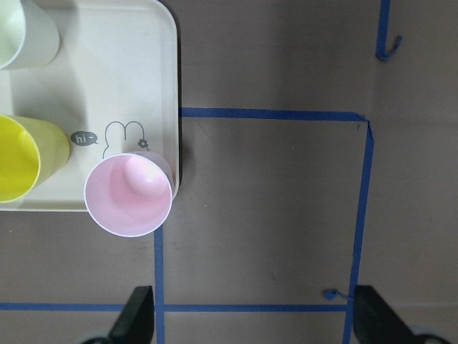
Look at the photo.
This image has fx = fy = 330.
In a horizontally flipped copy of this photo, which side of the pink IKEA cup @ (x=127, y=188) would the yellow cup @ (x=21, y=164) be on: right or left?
Right.

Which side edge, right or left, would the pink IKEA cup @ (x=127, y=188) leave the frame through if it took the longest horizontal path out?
Right.

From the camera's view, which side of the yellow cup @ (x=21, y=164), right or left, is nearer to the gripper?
Right.

